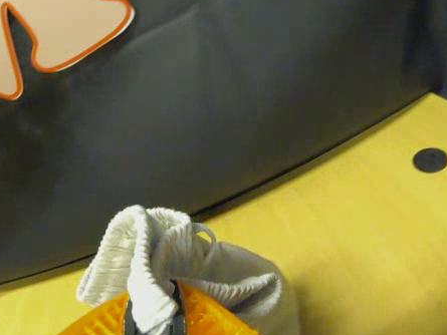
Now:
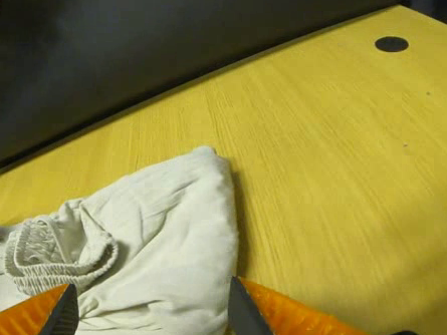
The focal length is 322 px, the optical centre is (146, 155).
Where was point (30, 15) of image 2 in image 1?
[27, 150]
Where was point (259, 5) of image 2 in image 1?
[289, 121]
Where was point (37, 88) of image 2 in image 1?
[42, 226]
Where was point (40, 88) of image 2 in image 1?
[45, 225]
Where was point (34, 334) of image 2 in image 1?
on the gripper
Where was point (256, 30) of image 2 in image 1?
[286, 149]
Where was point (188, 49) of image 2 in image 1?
[211, 178]
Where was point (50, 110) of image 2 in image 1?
[58, 247]
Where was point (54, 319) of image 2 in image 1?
on the gripper
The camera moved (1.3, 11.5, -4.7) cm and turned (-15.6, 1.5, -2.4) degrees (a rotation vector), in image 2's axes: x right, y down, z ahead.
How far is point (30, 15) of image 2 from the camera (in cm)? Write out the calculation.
Same point in image 1: (27, 150)
Lens distortion: too large to triangulate
Depth by eye ≈ 42.3 cm
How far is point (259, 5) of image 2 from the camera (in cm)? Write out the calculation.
Same point in image 1: (289, 121)
Lens distortion: too large to triangulate
Depth by eye ≈ 44.4 cm
